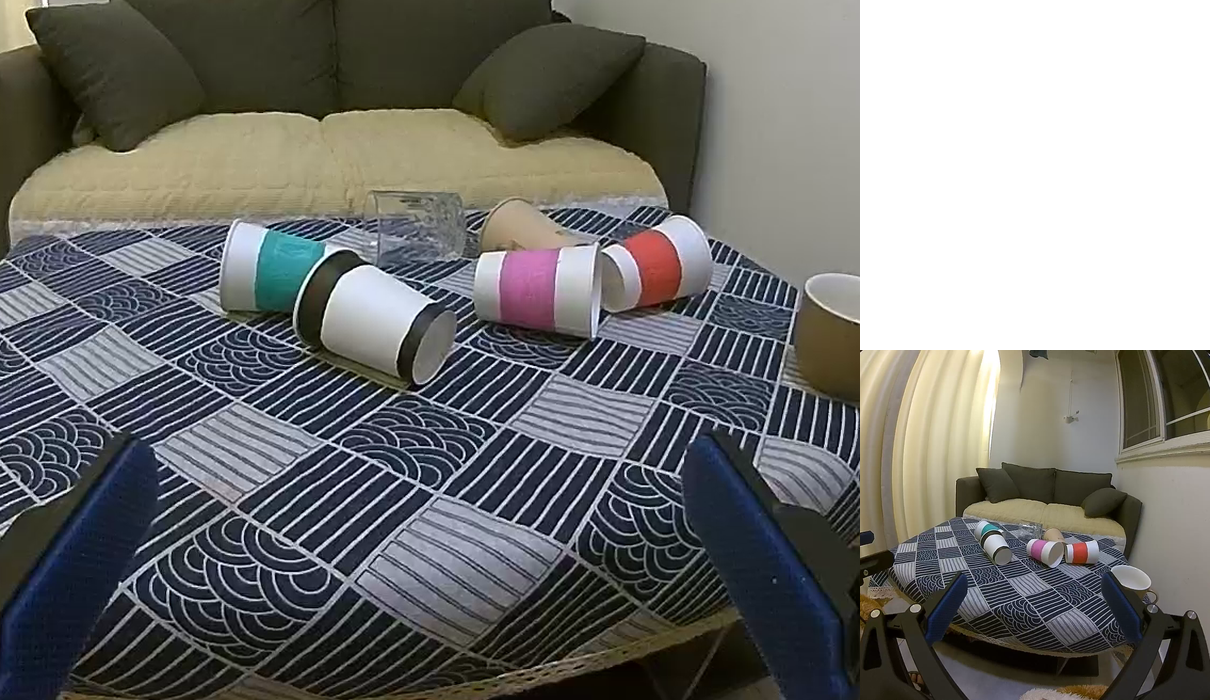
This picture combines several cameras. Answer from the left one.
Under 0.9m from the camera, the dark sofa at (330, 98)? (yes/no)
Answer:
no
Under 0.1m from the camera, the cloth-covered table at (208, 504)? (yes/no)
Answer:
no
Under 1.3m from the camera, pixel (568, 695)? (yes/no)
Answer:
yes
Under 0.2m from the camera, pixel (593, 574)? (yes/no)
Answer:
no
